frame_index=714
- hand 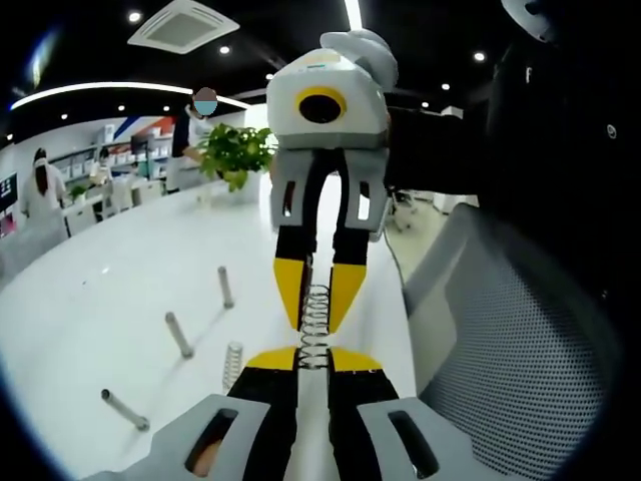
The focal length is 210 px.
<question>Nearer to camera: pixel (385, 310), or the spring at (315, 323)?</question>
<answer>the spring at (315, 323)</answer>
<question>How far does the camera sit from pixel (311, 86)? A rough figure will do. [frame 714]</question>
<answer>3 inches</answer>
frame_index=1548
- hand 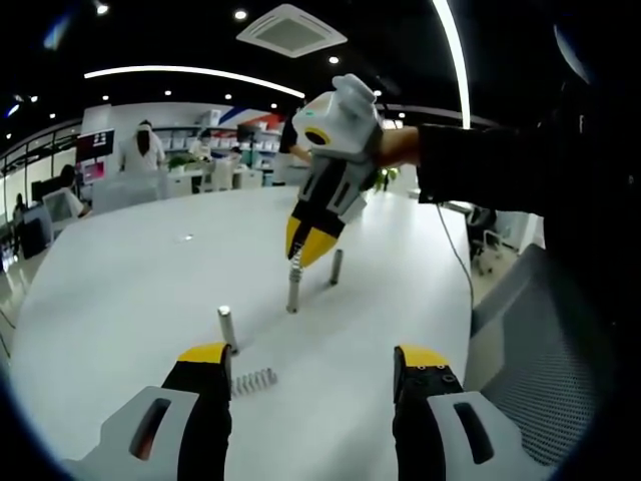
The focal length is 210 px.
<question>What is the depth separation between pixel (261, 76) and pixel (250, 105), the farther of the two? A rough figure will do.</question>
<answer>34 inches</answer>
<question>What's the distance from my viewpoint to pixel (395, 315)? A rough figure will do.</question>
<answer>11 inches</answer>
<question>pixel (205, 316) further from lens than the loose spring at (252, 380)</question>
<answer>yes</answer>
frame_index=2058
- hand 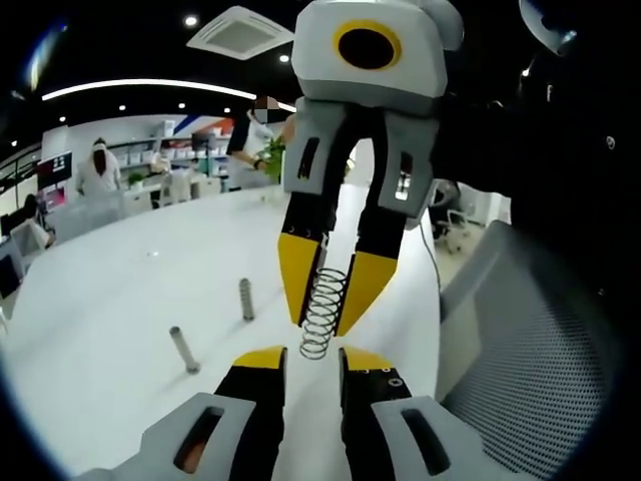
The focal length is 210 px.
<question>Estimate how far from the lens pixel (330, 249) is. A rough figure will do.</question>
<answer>19 inches</answer>
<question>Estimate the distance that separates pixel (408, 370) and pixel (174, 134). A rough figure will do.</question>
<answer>209 inches</answer>
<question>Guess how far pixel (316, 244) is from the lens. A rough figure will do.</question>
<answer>5 inches</answer>
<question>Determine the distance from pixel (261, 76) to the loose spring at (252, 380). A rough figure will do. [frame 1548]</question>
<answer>192 inches</answer>
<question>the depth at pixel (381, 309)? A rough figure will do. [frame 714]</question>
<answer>11 inches</answer>
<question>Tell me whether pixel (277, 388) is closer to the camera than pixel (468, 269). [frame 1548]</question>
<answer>yes</answer>
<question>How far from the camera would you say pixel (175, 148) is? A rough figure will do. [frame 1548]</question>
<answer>133 inches</answer>
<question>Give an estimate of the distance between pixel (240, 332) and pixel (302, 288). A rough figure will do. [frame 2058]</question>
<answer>6 inches</answer>
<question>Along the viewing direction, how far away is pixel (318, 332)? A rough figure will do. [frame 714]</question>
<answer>5 inches</answer>
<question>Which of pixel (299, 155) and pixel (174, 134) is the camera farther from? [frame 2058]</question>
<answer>pixel (174, 134)</answer>
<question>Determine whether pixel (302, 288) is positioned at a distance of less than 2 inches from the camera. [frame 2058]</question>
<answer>no</answer>
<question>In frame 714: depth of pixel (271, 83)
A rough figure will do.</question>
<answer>3 inches</answer>
